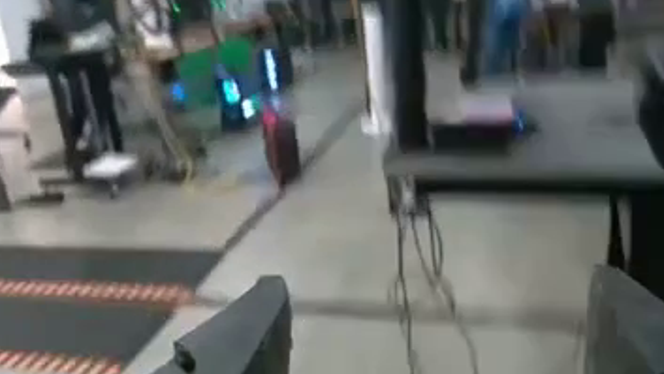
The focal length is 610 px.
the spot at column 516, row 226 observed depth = 284.7 cm
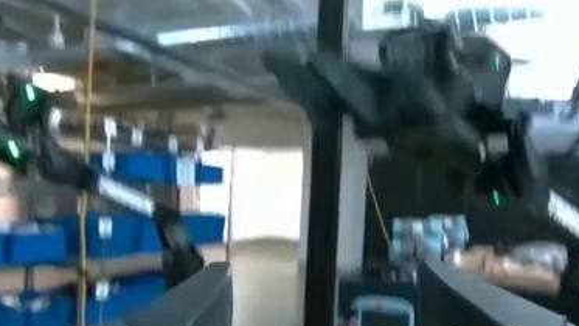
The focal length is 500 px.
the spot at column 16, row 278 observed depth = 324.5 cm
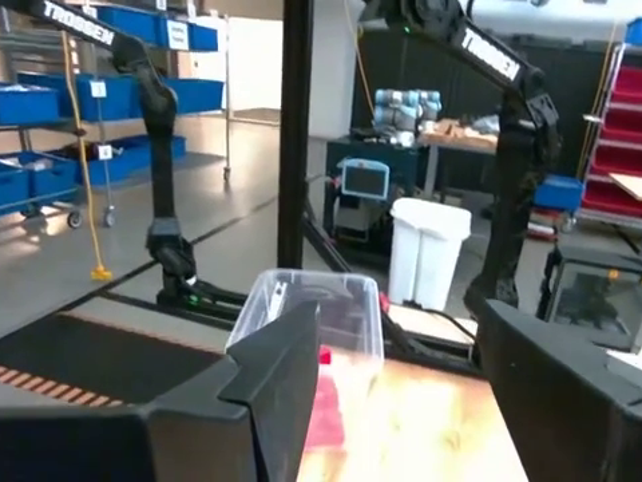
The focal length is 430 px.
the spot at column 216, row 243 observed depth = 330.7 cm
